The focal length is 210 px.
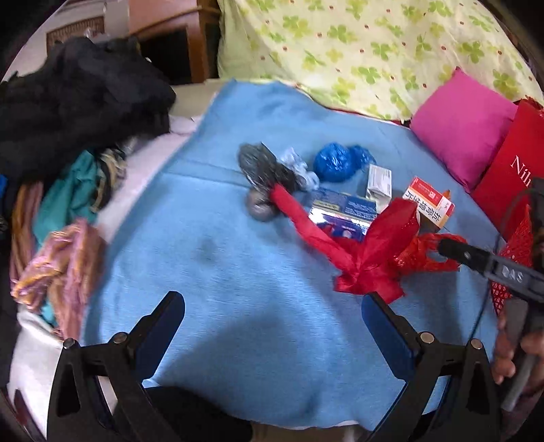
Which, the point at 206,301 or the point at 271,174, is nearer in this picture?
the point at 206,301

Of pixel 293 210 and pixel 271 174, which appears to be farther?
pixel 271 174

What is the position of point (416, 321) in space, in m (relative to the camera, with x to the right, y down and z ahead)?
(0.175, 0.107, 0.192)

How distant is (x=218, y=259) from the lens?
0.818 feet

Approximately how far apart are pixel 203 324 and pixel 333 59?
3.258 feet

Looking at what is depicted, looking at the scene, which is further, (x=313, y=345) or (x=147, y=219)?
(x=147, y=219)

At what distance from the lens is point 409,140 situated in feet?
1.67

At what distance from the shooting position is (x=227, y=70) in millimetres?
764

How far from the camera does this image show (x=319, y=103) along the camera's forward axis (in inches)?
25.18

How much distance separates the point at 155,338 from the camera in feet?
0.23

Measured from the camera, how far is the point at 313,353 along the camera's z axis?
0.18 meters

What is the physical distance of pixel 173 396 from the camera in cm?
14.2

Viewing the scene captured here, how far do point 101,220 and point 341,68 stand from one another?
970mm

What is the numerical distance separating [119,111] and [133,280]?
0.38 m

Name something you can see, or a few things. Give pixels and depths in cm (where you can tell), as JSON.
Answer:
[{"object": "green-patterned quilt", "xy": [357, 51]}, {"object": "blue blanket", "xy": [211, 258], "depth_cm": 25.1}, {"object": "red bag", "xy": [510, 163]}, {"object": "red ribbon bow", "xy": [367, 261], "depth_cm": 19.4}, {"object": "pink pillow", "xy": [458, 125]}]

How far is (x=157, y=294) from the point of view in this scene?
0.22m

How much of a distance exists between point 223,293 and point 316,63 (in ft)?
2.88

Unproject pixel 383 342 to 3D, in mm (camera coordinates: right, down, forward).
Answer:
(51, 50, 76)
